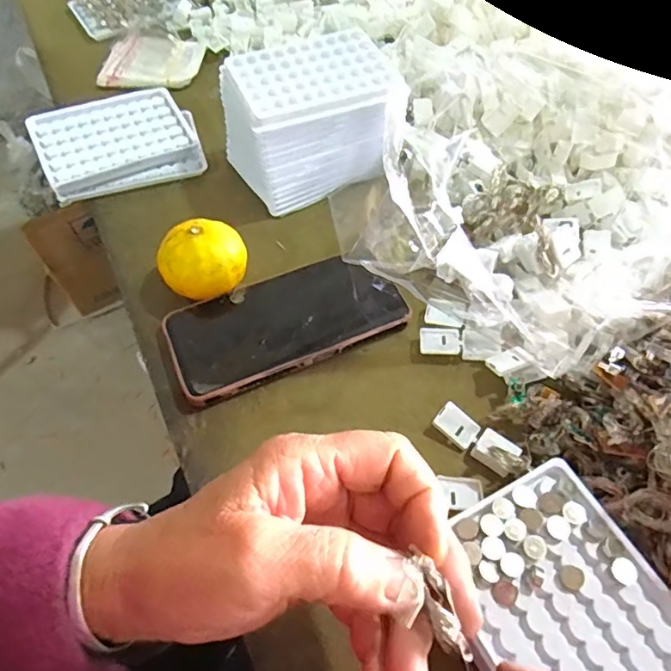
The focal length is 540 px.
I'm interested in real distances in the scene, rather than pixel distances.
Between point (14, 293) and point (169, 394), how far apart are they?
3.771ft

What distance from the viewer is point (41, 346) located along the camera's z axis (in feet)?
4.097

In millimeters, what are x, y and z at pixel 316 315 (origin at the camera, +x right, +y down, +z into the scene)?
(-14, -15, 400)

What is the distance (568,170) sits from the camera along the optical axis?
450mm

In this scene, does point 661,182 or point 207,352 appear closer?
point 207,352

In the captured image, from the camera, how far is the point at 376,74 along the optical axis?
431 millimetres

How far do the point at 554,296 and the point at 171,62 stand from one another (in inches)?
18.71

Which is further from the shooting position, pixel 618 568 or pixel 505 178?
pixel 505 178

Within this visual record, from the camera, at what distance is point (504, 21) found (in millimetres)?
503

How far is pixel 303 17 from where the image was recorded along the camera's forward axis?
0.595 metres

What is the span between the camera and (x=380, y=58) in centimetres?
44.3

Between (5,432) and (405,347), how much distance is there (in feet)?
3.496

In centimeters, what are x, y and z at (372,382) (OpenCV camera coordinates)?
(2.5, 3.2, 36.7)

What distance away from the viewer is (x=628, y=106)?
1.424 ft

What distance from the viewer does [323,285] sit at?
410 millimetres

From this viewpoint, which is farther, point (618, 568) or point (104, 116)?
point (104, 116)

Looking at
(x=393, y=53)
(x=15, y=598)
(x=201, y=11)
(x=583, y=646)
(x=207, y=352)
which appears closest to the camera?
(x=15, y=598)

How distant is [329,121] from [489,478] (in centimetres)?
28.2

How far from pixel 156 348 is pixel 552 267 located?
0.934 feet

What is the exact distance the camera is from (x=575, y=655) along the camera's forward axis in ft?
0.837

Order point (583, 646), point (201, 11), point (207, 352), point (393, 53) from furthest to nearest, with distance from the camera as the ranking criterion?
point (201, 11)
point (393, 53)
point (207, 352)
point (583, 646)

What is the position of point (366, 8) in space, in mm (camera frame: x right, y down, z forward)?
(34, -354, 586)

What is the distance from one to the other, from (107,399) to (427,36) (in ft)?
3.194
